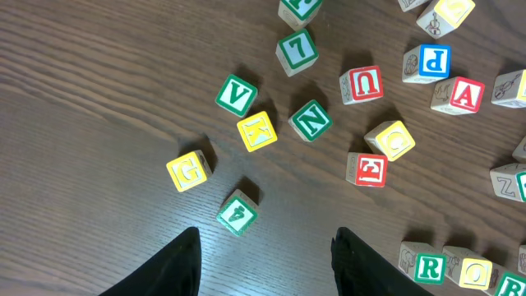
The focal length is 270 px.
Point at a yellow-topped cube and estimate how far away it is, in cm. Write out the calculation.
Pixel: (389, 140)
Endpoints: (374, 152), (406, 129)
Size in the image = √((406 - 374)² + (152 - 129)²) = 39 px
Physical size ≈ 3.6 cm
Distance = focal length · physical size / size in the image = 270 · 3.6 / 39 = 24.9 cm
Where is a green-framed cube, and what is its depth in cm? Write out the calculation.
Pixel: (238, 94)
Endpoints: (222, 87), (251, 104)
Size in the image = √((251 - 222)² + (104 - 87)²) = 34 px
Physical size ≈ 3.1 cm
Distance = focal length · physical size / size in the image = 270 · 3.1 / 34 = 24.6 cm
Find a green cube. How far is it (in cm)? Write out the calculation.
Pixel: (238, 215)
Endpoints: (225, 201), (250, 224)
Size in the image = √((250 - 225)² + (224 - 201)²) = 34 px
Physical size ≈ 3.2 cm
Distance = focal length · physical size / size in the image = 270 · 3.2 / 34 = 25.4 cm
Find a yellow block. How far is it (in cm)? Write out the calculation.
Pixel: (255, 127)
Endpoints: (250, 117), (263, 146)
Size in the image = √((263 - 250)² + (146 - 117)²) = 32 px
Physical size ≈ 3.0 cm
Distance = focal length · physical size / size in the image = 270 · 3.0 / 32 = 25.3 cm
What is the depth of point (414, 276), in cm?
26.1
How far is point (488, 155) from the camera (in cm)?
28.7
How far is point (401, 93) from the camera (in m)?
0.282
